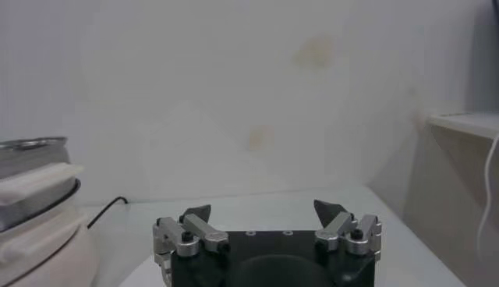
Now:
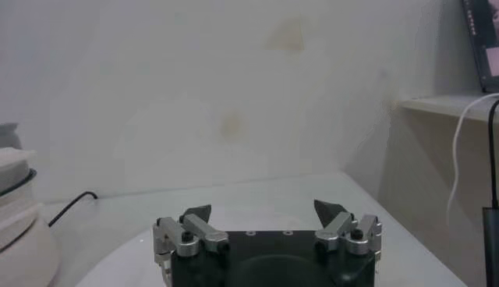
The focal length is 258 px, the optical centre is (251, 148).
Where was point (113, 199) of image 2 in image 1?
[142, 204]
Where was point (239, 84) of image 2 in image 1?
[265, 99]
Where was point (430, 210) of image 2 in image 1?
[459, 230]
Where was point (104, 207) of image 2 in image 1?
[134, 211]
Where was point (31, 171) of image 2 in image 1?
[76, 182]
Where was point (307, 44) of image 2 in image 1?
[333, 60]
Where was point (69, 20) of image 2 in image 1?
[110, 40]
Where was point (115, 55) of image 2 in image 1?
[149, 71]
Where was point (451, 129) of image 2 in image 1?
[483, 148]
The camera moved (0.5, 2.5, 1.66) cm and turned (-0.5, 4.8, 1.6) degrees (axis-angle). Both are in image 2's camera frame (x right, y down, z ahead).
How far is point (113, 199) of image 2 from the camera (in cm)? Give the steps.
Same point in image 1: (142, 204)
Lens distortion: small
Corrected for the turn = (142, 204) rotated by (0.5, -4.8, -1.6) degrees = (117, 207)
Shift in y = 207 - 199 = 8 px, too small to triangulate
Depth ≈ 61.3 cm
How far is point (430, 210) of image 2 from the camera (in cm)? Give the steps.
Same point in image 1: (459, 230)
Lens distortion: small
Corrected for the turn = (459, 230) rotated by (0.5, -4.8, -1.6) degrees = (427, 217)
Shift in y = 217 - 210 = 7 px, too small to triangulate
Depth ≈ 68.9 cm
